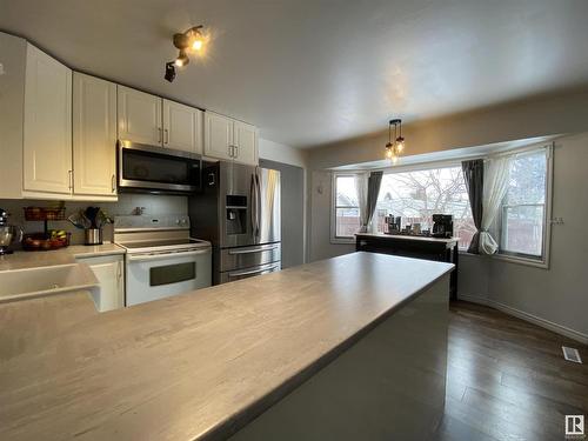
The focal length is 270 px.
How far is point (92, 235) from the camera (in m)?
2.426
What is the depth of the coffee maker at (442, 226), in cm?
367.2
